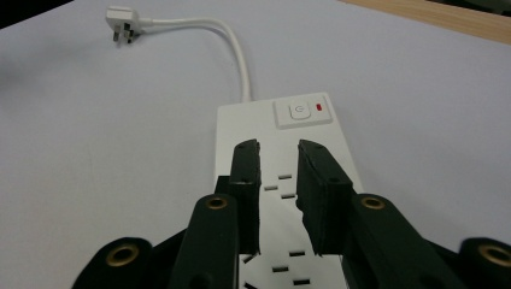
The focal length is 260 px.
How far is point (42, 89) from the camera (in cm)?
28.9
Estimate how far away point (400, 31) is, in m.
0.274
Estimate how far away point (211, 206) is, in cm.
7.0
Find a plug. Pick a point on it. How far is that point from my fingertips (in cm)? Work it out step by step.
Where the fingertips would meet: at (275, 159), depth ≈ 11.2 cm
Plug: at (123, 21), depth ≈ 31.1 cm
Ahead = object depth - fingertip depth = 31.1 - 11.2 = 19.9 cm
Right of the fingertips ≈ -16.6 cm
Down from the fingertips ≈ -15.4 cm
Total distance = √(ahead² + right² + down²) = √(19.9² + (-16.6)² + (-15.4)²) = 30.1 cm
